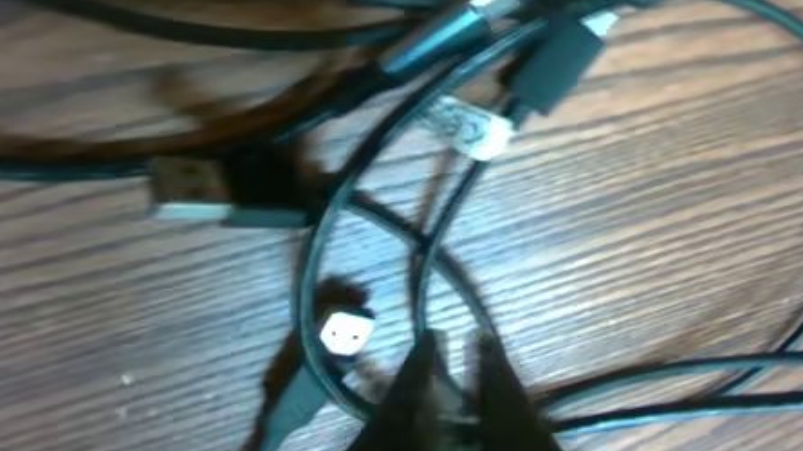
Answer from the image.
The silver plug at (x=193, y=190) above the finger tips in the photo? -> yes
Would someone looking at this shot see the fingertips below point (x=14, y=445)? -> no
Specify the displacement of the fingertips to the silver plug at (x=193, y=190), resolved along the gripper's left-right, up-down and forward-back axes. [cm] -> 4.8 to the left / 1.9 up / 2.2 forward
